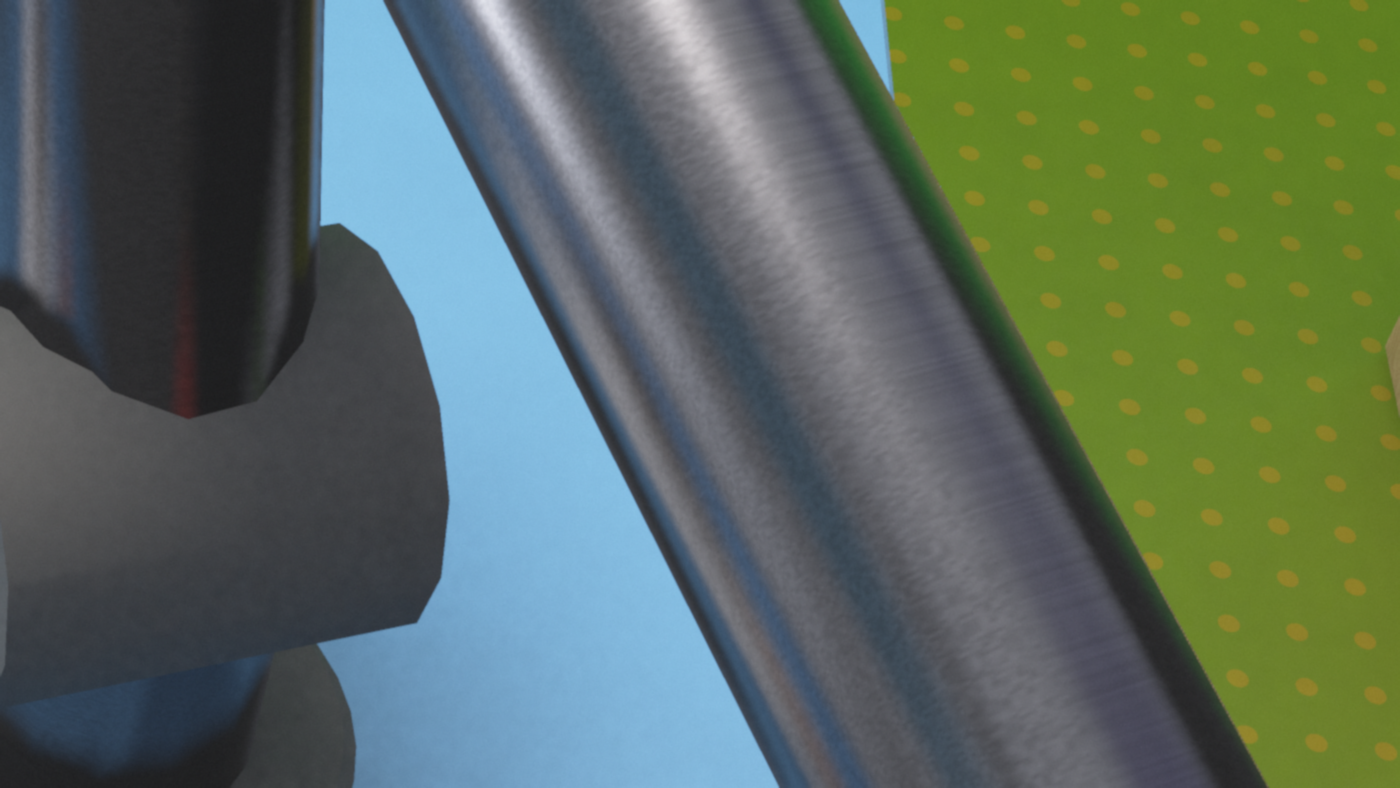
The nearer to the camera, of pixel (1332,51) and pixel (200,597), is pixel (200,597).
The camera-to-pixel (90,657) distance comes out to 1.03 meters.
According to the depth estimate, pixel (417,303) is 1.32 meters from the camera.
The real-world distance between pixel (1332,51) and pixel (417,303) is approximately 1.57 meters.
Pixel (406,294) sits 1.32 meters from the camera.
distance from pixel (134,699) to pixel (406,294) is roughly 0.27 meters
